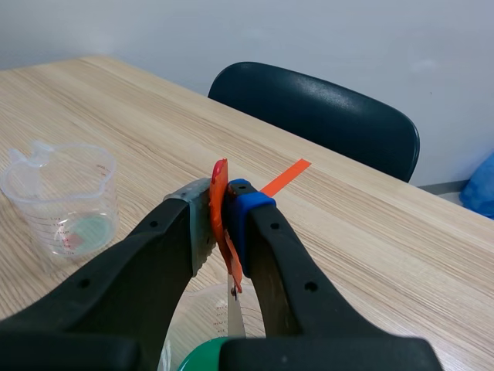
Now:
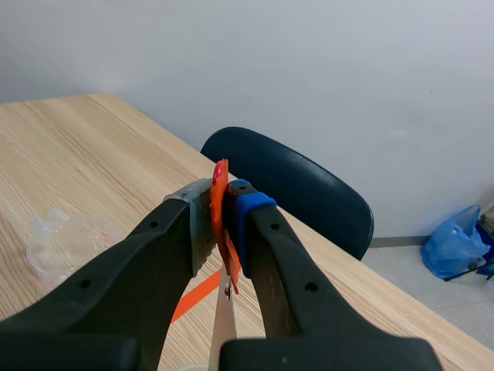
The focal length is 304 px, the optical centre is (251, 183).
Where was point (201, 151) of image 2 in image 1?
[209, 95]
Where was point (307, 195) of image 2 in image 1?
[334, 122]
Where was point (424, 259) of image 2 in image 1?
[465, 204]
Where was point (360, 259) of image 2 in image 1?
[407, 181]
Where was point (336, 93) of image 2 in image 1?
[350, 23]
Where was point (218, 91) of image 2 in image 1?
[219, 37]
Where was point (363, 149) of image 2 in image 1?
[387, 87]
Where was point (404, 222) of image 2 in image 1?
[440, 166]
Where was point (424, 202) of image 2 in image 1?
[460, 141]
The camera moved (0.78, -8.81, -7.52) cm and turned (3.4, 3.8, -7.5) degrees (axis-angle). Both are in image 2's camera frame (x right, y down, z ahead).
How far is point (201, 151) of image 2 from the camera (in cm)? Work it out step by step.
Match in image 1: (209, 95)
Lens distortion: small
With the camera's turn undone = (209, 95) rotated by (-3.4, -3.8, 7.5) degrees = (200, 107)
Parallax in y = 107 - 151 = -44 px
Pixels from centre = 107 - 183 = -76 px
Depth = (focal length * move down - pixels from centre * move ahead) / parallax = (304 * (-8.81) - (-76) * (-7.52)) / (-44) = (-2678.24 - 571.52) / (-44) = -3249.76 / (-44) = 73.9 cm
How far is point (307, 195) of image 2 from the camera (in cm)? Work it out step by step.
Match in image 1: (334, 122)
Lens distortion: small
With the camera's turn undone = (334, 122) rotated by (-3.4, -3.8, 7.5) degrees = (318, 151)
Parallax in y = 151 - 195 = -44 px
Pixels from centre = 151 - 183 = -32 px
Depth = (focal length * move down - pixels from centre * move ahead) / parallax = (304 * (-8.81) - (-32) * (-7.52)) / (-44) = (-2678.24 - 240.64) / (-44) = -2918.88 / (-44) = 66.3 cm
